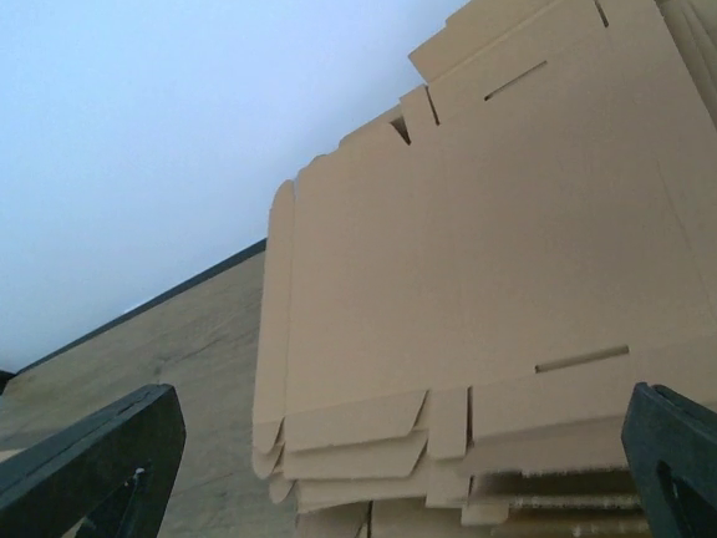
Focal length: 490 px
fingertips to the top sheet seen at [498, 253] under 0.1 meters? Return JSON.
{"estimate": false}
